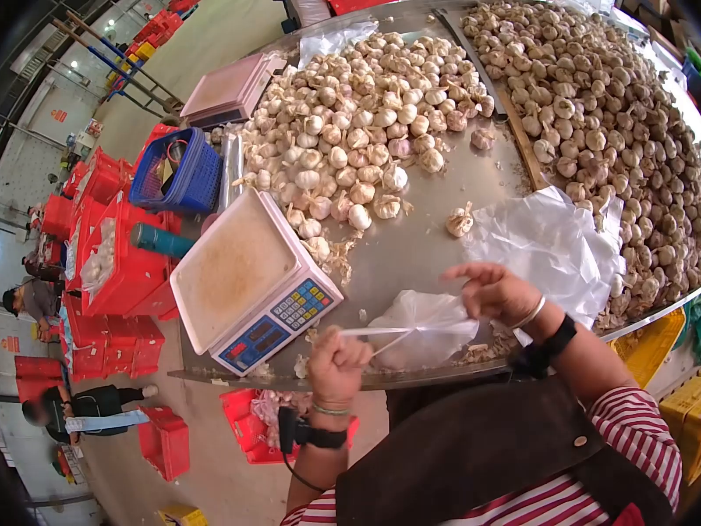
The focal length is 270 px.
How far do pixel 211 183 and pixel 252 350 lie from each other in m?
0.488

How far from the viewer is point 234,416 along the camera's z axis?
1.124 m

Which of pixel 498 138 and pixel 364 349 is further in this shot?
pixel 498 138

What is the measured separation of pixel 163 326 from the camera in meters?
1.826

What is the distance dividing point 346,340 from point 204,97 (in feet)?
2.955

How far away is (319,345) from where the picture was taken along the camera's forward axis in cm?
34.1

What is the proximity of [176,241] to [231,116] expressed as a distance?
428 millimetres

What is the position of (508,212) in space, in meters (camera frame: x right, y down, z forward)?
(0.314, -0.101, 0.461)

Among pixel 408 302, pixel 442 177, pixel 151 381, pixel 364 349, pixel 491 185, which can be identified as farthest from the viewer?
pixel 151 381

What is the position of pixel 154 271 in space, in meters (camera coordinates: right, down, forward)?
(-0.887, 0.037, 0.981)

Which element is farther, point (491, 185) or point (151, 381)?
point (151, 381)

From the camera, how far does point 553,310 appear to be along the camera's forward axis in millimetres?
270

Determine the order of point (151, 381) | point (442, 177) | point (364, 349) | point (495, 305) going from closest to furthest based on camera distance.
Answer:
point (495, 305)
point (364, 349)
point (442, 177)
point (151, 381)

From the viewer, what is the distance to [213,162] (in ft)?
2.214

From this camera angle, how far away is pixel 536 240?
0.434m

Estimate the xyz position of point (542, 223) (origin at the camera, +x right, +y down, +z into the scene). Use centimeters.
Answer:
(37.3, -7.8, 42.1)

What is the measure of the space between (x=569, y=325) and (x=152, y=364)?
8.027ft

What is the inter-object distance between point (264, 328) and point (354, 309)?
0.641 ft

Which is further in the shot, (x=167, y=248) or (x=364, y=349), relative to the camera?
(x=167, y=248)

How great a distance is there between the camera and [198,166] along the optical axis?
2.022 feet

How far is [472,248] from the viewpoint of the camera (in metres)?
0.491

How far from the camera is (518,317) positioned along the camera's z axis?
0.284 meters

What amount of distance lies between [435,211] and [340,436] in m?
0.457
